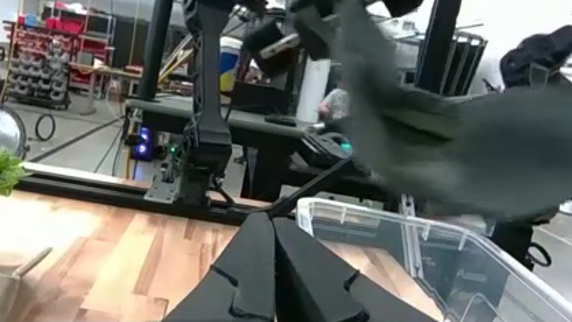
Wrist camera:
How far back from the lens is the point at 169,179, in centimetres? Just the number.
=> 81
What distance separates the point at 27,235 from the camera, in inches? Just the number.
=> 23
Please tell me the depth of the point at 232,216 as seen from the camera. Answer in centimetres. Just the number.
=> 82
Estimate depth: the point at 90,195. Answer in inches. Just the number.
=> 31
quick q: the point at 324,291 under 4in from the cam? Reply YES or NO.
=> YES
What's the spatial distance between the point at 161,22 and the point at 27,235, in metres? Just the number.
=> 0.40
